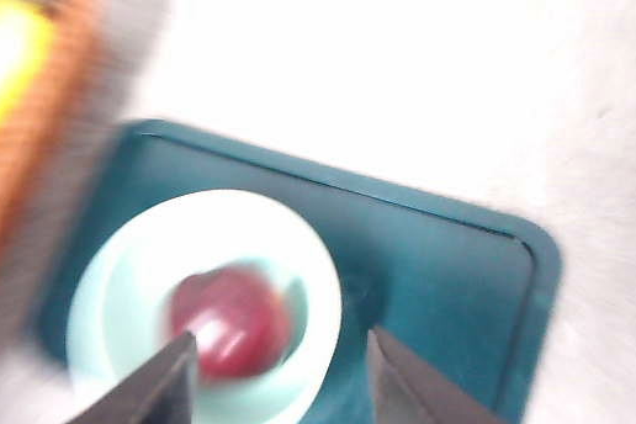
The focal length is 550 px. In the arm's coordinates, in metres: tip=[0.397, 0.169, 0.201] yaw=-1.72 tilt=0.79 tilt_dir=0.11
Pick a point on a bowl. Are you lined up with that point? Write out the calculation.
Bowl: pixel (200, 232)
Spot straight below the gripper: (365, 402)
Error right in the picture ≈ -0.072 m
Error up in the picture ≈ 0.078 m
Picture right, in the arm's axes = (cos(yaw), sin(yaw)) = (cos(-1.72), sin(-1.72)) = (-0.149, -0.989)
Picture up, in the arm's axes = (-sin(yaw), cos(yaw)) = (0.989, -0.149)
Move = error right × picture right + error up × picture up = -0.072 × (-0.149, -0.989) + 0.078 × (0.989, -0.149) = (0.088, 0.060) m
Target = tip + move = (0.397, 0.169) + (0.088, 0.060) = (0.485, 0.229) m
Distance to move = √(0.088² + 0.060²) = 0.107 m
Lined up (within 0.02 m)? 0.107 ≥ 0.02, so no
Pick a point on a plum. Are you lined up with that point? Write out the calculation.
Plum: pixel (236, 316)
Spot straight below the gripper: (365, 402)
Error right in the picture ≈ -0.047 m
Error up in the picture ≈ 0.031 m
Picture right, in the arm's axes = (cos(yaw), sin(yaw)) = (cos(-1.72), sin(-1.72)) = (-0.149, -0.989)
Picture up, in the arm's axes = (-sin(yaw), cos(yaw)) = (0.989, -0.149)
Move = error right × picture right + error up × picture up = -0.047 × (-0.149, -0.989) + 0.031 × (0.989, -0.149) = (0.038, 0.042) m
Target = tip + move = (0.397, 0.169) + (0.038, 0.042) = (0.435, 0.211) m
Distance to move = √(0.038² + 0.042²) = 0.057 m
Lined up (within 0.02 m)? 0.057 ≥ 0.02, so no
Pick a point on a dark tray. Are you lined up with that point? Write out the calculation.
Dark tray: pixel (455, 275)
Spot straight below the gripper: (365, 402)
Error right in the picture ≈ 0.050 m
Error up in the picture ≈ 0.062 m
Picture right, in the arm's axes = (cos(yaw), sin(yaw)) = (cos(-1.72), sin(-1.72)) = (-0.149, -0.989)
Picture up, in the arm's axes = (-sin(yaw), cos(yaw)) = (0.989, -0.149)
Move = error right × picture right + error up × picture up = 0.050 × (-0.149, -0.989) + 0.062 × (0.989, -0.149) = (0.054, -0.059) m
Target = tip + move = (0.397, 0.169) + (0.054, -0.059) = (0.451, 0.110) m
Distance to move = √(0.054² + (-0.059)²) = 0.080 m
Lined up (within 0.02 m)? 0.080 ≥ 0.02, so no
